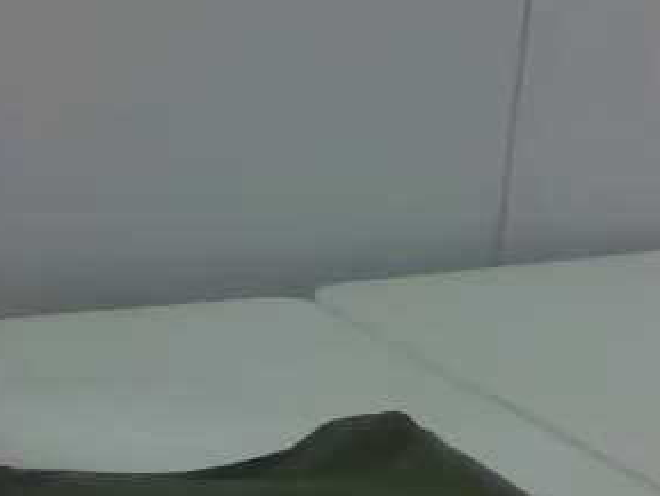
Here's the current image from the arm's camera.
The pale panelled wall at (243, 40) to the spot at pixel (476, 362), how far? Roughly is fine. 27 centimetres
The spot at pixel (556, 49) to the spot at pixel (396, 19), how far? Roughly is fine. 13 centimetres
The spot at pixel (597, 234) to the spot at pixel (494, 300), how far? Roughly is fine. 19 centimetres
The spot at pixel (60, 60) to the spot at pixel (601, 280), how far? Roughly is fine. 41 centimetres
